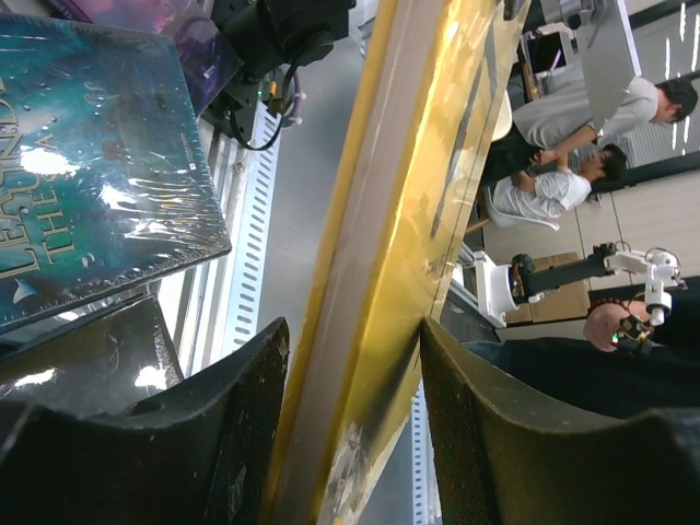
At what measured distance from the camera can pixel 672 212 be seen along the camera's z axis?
11.962 ft

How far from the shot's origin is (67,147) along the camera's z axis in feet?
0.757

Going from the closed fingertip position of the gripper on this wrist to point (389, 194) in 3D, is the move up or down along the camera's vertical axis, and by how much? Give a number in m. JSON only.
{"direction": "up", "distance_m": 0.034}

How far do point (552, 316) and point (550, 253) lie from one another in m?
1.215

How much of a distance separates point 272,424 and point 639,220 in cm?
445.8

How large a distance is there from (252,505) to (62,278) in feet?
0.637

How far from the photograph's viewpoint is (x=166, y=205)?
0.904ft

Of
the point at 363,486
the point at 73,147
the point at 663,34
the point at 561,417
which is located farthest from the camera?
the point at 663,34

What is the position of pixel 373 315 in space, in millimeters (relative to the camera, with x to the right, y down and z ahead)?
(4, 12, 99)

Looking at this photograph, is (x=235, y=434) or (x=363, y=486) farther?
(x=363, y=486)

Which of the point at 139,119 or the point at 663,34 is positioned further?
the point at 663,34

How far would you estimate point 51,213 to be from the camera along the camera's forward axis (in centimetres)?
22.3

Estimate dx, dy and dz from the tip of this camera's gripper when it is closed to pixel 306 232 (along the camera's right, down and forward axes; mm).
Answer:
(-59, -58, 372)

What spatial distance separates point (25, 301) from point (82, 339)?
0.039m

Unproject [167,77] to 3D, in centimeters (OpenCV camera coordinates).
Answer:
(-12.5, -12.4, 28.1)

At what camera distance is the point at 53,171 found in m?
0.224

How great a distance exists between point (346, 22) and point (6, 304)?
34.2cm

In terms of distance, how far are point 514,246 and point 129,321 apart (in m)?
4.215

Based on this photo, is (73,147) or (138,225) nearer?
(73,147)

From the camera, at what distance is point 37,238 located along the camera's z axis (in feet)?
0.711

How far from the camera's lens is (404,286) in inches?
4.44

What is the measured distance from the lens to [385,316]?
107 mm

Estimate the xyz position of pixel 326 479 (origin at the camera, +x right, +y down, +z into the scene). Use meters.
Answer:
(-0.007, 0.051, 0.102)

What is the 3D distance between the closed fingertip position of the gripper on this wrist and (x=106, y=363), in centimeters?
18.2

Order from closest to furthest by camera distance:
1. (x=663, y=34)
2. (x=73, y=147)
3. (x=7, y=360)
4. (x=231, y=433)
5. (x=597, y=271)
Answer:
(x=231, y=433), (x=7, y=360), (x=73, y=147), (x=597, y=271), (x=663, y=34)

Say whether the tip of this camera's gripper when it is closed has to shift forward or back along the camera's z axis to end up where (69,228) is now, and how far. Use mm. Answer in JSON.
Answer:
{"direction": "forward", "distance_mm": 80}

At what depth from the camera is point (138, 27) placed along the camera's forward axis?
1.028 ft
